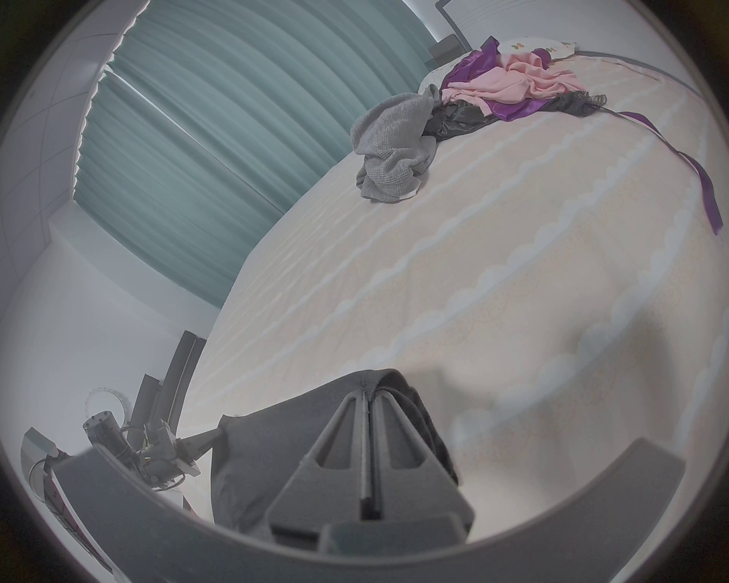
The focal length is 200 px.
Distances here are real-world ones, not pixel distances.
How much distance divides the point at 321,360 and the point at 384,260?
0.128 meters

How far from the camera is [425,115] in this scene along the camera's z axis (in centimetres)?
26.2

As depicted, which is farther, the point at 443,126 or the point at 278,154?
the point at 278,154

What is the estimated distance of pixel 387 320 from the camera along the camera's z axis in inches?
6.70

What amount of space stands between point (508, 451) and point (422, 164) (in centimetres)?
34.0

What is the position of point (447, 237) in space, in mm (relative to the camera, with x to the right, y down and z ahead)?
(79, -52, 175)

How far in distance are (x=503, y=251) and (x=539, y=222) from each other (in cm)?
4.0

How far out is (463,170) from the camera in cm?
21.2

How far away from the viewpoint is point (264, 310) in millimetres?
399

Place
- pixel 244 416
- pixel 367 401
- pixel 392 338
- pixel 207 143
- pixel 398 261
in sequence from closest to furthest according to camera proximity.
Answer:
pixel 367 401, pixel 392 338, pixel 398 261, pixel 244 416, pixel 207 143

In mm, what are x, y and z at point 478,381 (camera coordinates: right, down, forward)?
(67, 53, 100)

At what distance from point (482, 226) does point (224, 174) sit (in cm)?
177.2

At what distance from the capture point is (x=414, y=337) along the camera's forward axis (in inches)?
5.69

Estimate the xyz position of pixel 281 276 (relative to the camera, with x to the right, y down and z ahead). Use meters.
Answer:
(-0.194, -0.036, 0.444)

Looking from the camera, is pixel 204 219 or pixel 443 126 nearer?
pixel 443 126

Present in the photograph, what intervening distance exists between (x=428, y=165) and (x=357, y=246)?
0.582 ft

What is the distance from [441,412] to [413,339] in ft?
0.184

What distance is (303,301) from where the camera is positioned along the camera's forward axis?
0.295m

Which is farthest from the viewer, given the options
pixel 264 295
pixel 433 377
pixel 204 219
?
pixel 204 219

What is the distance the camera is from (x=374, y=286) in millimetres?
206

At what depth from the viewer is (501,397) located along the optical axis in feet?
0.283

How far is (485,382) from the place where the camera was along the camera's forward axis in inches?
3.81

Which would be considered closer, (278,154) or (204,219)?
(278,154)
